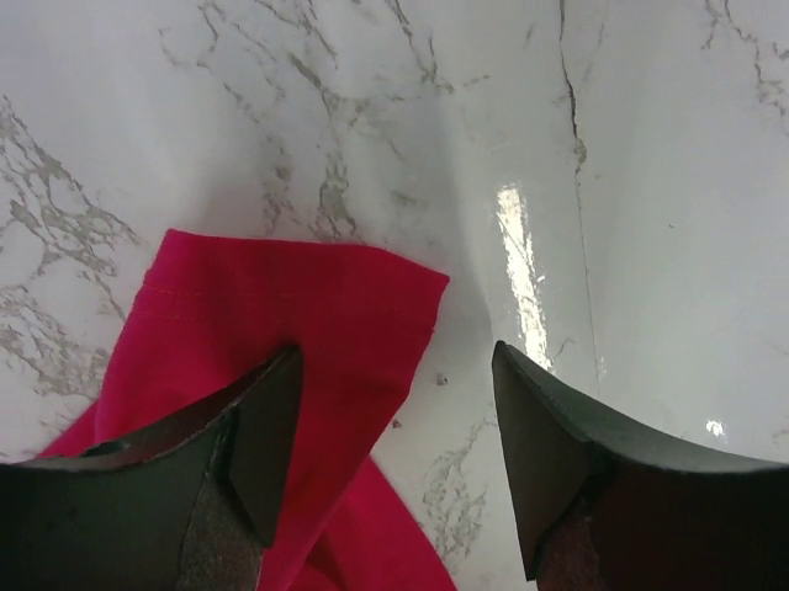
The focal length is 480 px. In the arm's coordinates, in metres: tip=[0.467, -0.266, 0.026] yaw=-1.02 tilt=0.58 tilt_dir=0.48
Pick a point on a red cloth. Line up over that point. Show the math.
Red cloth: pixel (220, 302)
Going straight down, the gripper lands at: (395, 353)
Gap right in the image: about -0.051 m
Gap up in the image: about 0.020 m
Image right, in the arm's axes = (cos(yaw), sin(yaw)) = (cos(-1.02), sin(-1.02)) = (0.523, -0.852)
Image up, in the arm's axes = (-sin(yaw), cos(yaw)) = (0.852, 0.523)
Move = gap right * image right + gap up * image up = -0.051 * (0.523, -0.852) + 0.020 * (0.852, 0.523) = (-0.010, 0.054) m
Goal = tip + move = (0.467, -0.266) + (-0.010, 0.054) = (0.457, -0.212) m
Distance to move = sqrt((-0.010)^2 + 0.054^2) = 0.055 m
Lined up to begin with (within 0.02 m)? 0.055 >= 0.02, so no
